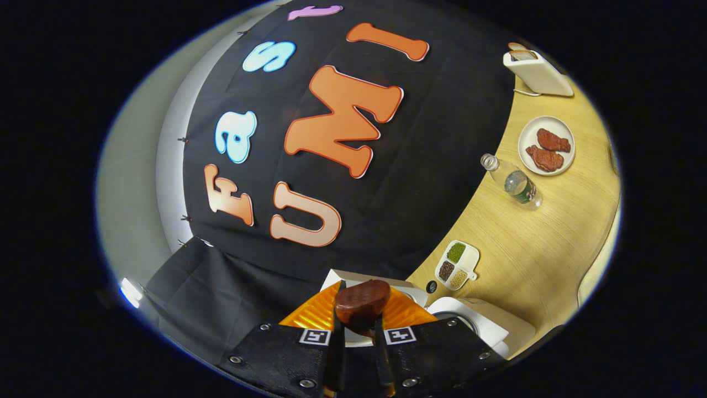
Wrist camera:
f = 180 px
**what depth is pixel (x=332, y=79) at
[centimeters]**
About 43.9 cm.

**Would pixel (x=221, y=126) be farther from the viewpoint than pixel (x=450, y=96)? Write 1 for yes and 0 for no.**
1

**How far apart, point to point, are pixel (x=404, y=217) and pixel (x=262, y=111) (centimeters)?**
About 70.7 cm.

